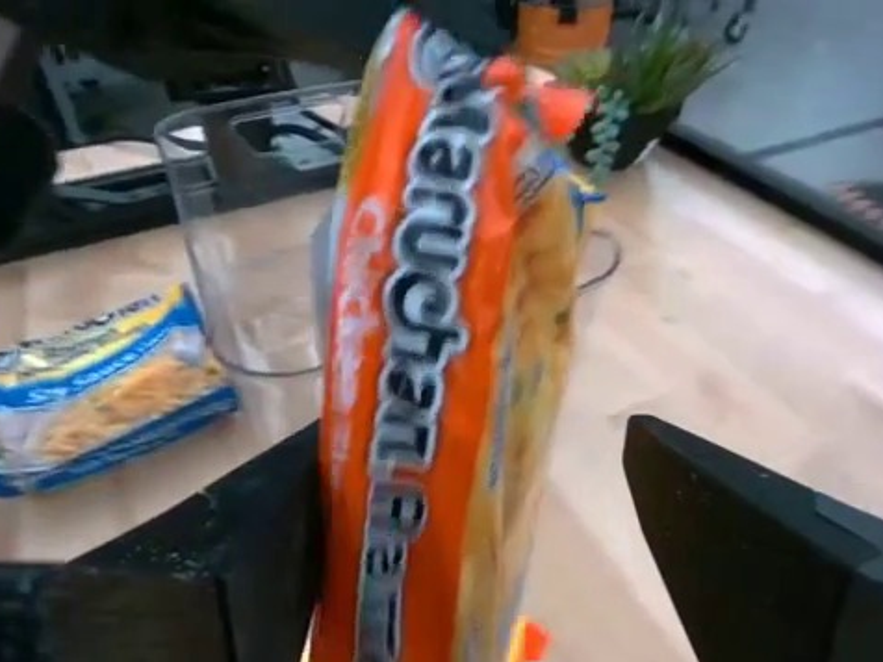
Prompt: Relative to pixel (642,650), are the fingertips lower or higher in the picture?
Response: The fingertips are higher in the picture.

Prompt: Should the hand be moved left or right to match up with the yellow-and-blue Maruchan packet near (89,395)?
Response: Left.

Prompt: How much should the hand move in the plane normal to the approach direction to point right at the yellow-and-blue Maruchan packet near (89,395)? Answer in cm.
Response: It's 17.6 centimeters left and 7.5 centimeters down.

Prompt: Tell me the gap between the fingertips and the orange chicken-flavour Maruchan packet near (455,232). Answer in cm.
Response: 4.7 centimeters from the fingertips.

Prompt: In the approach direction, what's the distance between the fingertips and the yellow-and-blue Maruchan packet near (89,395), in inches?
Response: 6.7 inches along the approach axis.

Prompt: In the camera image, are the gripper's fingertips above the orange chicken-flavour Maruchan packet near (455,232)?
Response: No.

